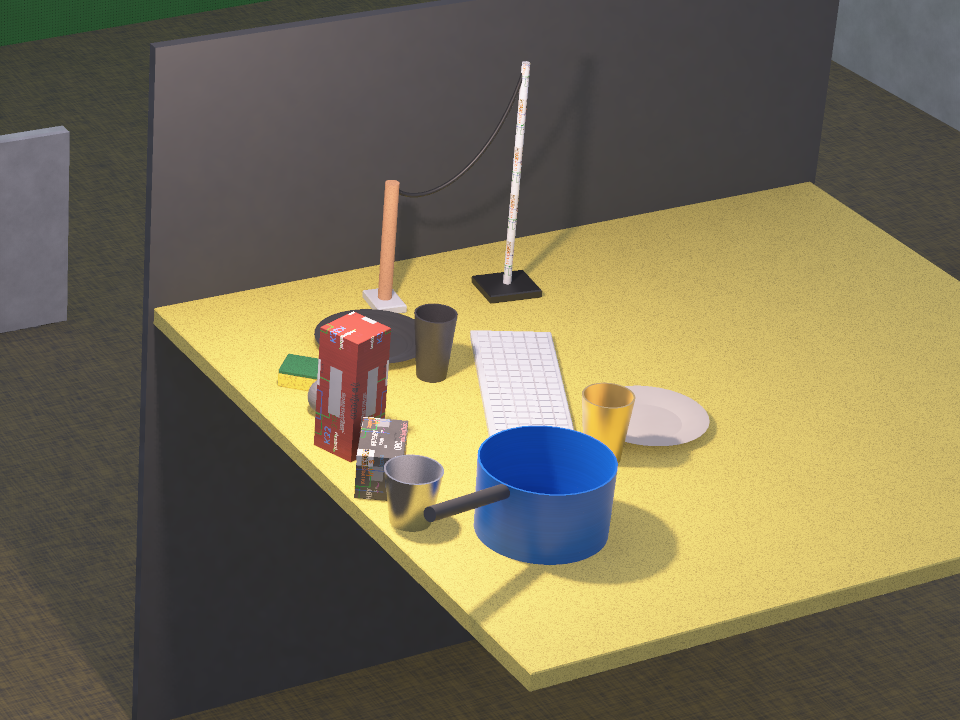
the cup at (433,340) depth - 4.85 m
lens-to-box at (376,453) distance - 4.54 m
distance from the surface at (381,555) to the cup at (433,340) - 0.79 m
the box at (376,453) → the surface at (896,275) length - 1.22 m
